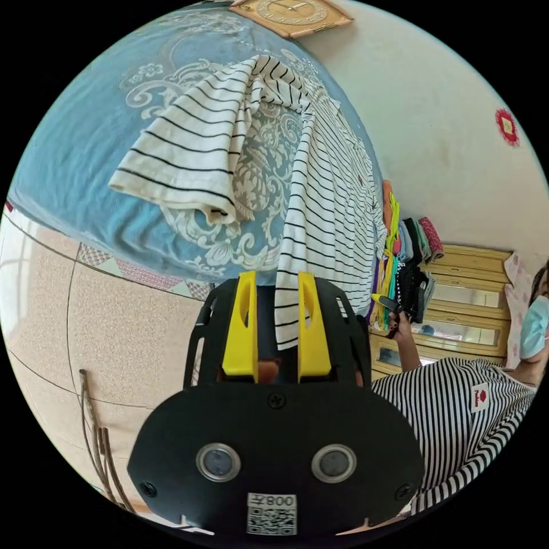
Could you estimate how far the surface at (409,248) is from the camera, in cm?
114.9 cm
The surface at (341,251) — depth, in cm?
39.9 cm
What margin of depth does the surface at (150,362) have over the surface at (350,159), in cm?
12.9 cm
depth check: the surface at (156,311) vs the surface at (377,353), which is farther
The surface at (377,353)
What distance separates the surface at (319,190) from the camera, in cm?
30.5 cm
